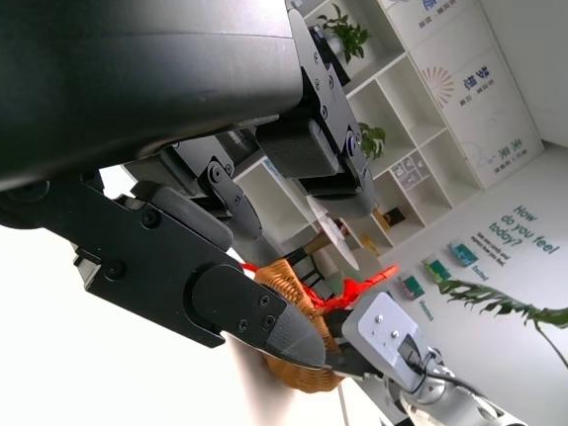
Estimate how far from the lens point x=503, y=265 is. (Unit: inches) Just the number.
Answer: 116.8
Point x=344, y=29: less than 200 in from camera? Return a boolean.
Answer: true
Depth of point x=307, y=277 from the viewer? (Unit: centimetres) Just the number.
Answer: 357.4
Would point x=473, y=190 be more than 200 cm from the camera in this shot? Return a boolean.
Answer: true
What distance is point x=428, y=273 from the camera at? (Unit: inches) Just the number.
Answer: 133.9
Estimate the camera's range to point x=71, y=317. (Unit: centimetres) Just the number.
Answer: 33.0
